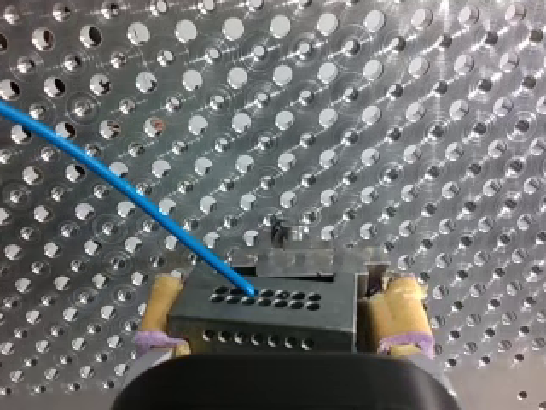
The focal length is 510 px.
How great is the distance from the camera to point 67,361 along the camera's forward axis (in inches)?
11.34

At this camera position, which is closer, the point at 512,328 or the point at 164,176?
the point at 164,176

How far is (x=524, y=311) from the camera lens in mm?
283

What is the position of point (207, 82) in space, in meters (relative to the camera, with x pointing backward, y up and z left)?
(-0.227, 0.053, 0.029)

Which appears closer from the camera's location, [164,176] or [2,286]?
[164,176]

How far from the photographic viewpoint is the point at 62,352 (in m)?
0.28

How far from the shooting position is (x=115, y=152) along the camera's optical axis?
238mm

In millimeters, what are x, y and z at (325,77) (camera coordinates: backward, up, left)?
(-229, 56, -23)

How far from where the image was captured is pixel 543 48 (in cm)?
22.6

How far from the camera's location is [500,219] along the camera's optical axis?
0.26m

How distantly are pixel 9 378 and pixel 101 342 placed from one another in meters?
0.06

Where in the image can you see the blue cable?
(70,149)

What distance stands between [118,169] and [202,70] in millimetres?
62

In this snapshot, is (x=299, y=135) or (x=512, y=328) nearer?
(x=299, y=135)

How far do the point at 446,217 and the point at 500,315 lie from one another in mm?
72

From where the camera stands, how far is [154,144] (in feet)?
0.78

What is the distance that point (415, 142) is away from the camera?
243 millimetres

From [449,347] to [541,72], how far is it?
15.5 cm
